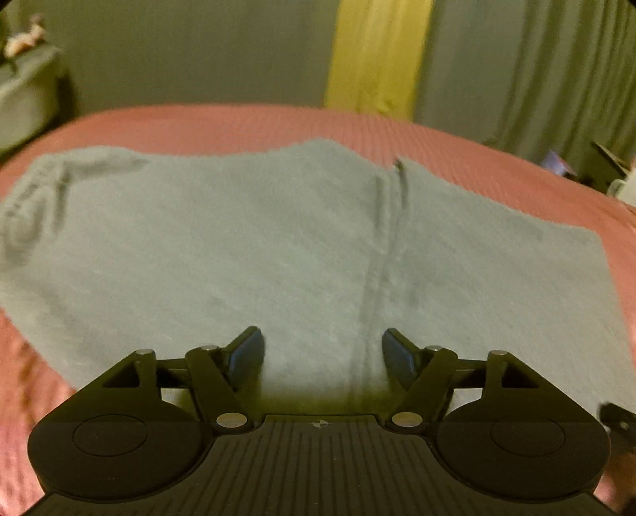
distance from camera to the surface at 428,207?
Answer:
Estimated at 20.7cm.
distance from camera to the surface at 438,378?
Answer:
Estimated at 8.1cm.
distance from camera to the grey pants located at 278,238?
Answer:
Estimated at 18.0cm.
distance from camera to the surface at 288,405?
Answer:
Estimated at 12.8cm.
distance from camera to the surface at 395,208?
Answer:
Estimated at 20.2cm.
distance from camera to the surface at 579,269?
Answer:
Estimated at 21.6cm.
